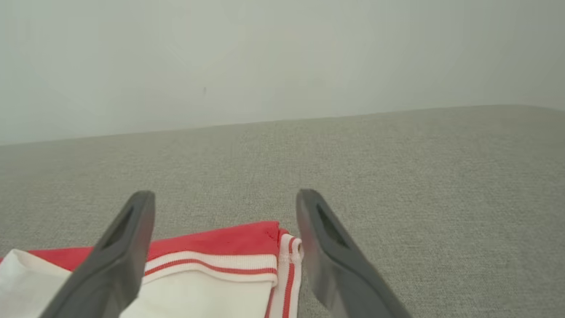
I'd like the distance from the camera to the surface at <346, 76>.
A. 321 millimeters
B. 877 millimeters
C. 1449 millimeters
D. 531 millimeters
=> D
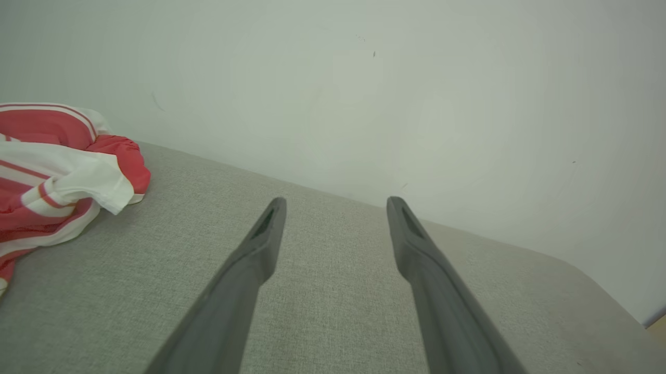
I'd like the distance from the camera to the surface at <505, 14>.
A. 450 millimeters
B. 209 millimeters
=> A
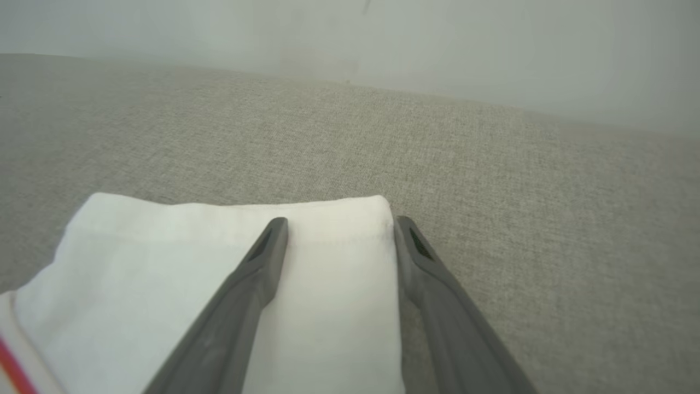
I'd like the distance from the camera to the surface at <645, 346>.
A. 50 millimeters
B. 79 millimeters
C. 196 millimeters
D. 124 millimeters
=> B
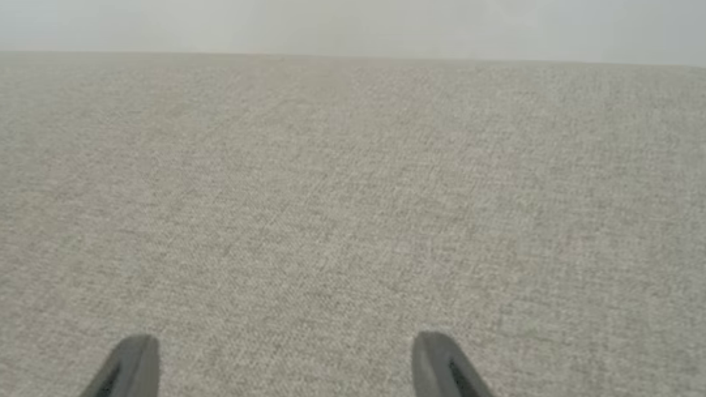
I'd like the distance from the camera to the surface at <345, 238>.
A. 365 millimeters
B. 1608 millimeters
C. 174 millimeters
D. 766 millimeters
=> C
